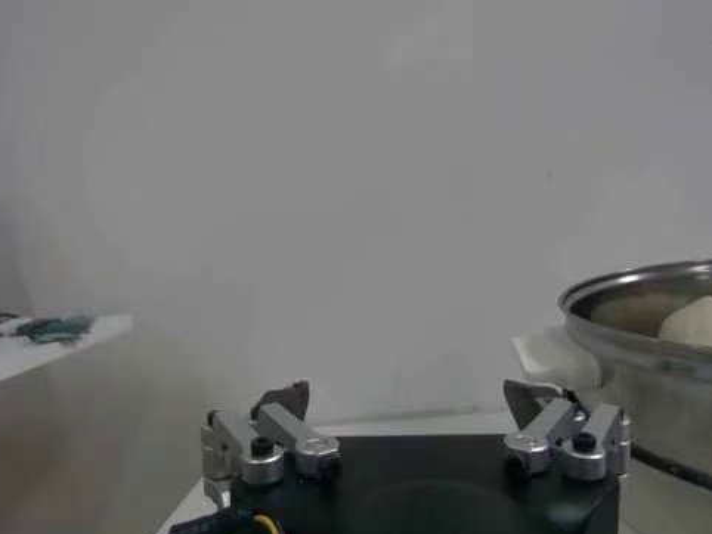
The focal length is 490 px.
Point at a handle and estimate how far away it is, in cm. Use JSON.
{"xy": [560, 365], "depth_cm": 30.4}
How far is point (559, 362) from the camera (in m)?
0.306
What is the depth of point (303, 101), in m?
0.647
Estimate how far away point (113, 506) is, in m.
0.768
